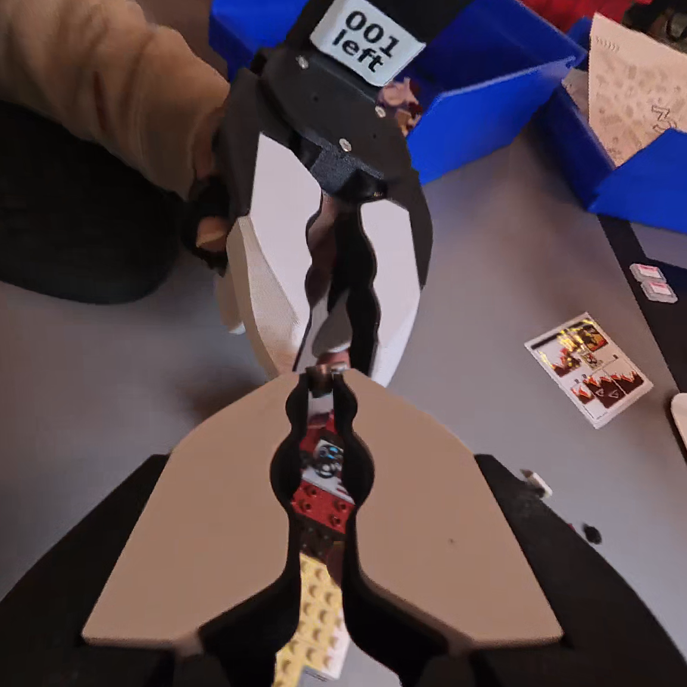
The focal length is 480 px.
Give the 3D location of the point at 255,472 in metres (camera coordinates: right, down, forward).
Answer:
(-0.017, 0.026, 0.088)

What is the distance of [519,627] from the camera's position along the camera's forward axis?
0.199 feet

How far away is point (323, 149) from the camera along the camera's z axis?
201mm

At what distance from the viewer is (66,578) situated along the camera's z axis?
6.5cm

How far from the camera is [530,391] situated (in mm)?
360

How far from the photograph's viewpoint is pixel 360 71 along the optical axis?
0.230 m

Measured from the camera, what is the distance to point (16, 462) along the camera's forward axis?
0.209 metres

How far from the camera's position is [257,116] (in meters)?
0.189

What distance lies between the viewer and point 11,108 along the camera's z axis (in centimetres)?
32.4

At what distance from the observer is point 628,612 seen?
0.207 ft

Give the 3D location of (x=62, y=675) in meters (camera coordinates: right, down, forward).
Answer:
(-0.035, 0.041, 0.052)
